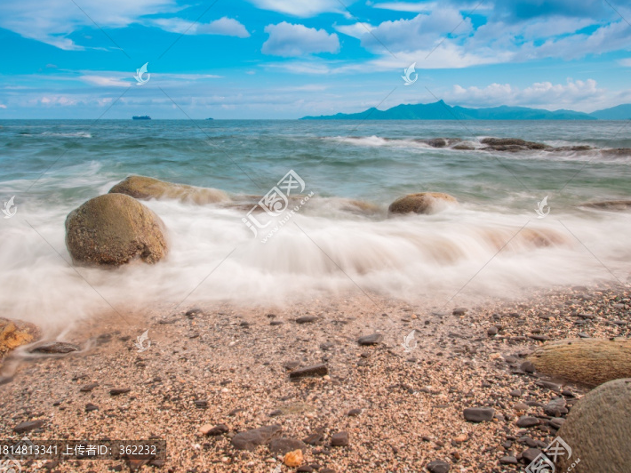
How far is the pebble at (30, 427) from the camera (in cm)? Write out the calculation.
Edge pixels: (13, 429), (44, 423)
True span: about 26.1 cm
Apparent span = sqrt((44 - 13)^2 + (429 - 423)^2) = 32 px
Focal length: about 410 px
Depth = focal length * true span / apparent span = 410 * 26.1 / 32 = 334.4 cm
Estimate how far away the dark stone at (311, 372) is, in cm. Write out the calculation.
Edge pixels: (289, 373), (328, 369)
True span: about 36.9 cm
Apparent span = sqrt((328 - 289)^2 + (373 - 369)^2) = 39 px
Depth = focal length * true span / apparent span = 410 * 36.9 / 39 = 387.9 cm
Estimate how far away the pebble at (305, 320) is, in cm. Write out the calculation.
Edge pixels: (295, 320), (319, 318)
True span: about 30.6 cm
Apparent span = sqrt((319 - 295)^2 + (320 - 318)^2) = 24 px
Depth = focal length * true span / apparent span = 410 * 30.6 / 24 = 522.8 cm
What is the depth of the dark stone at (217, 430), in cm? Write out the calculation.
Edge pixels: (205, 434), (228, 426)
True span: about 18.7 cm
Apparent span = sqrt((228 - 205)^2 + (434 - 426)^2) = 24 px
Depth = focal length * true span / apparent span = 410 * 18.7 / 24 = 319.5 cm
